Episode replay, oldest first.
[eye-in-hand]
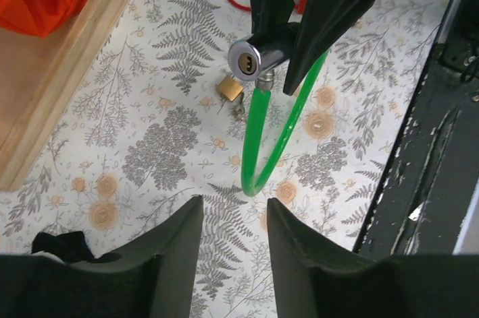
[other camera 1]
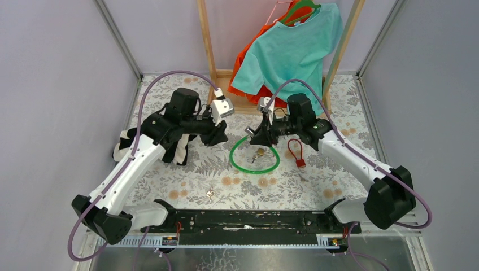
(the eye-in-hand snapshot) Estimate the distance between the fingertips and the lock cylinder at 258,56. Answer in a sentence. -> The separation between the fingertips and the lock cylinder at 258,56 measures 7 cm.
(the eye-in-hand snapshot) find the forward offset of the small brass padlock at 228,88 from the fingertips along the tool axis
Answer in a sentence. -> Along where the gripper points, the separation between its tips and the small brass padlock at 228,88 is 26 cm.
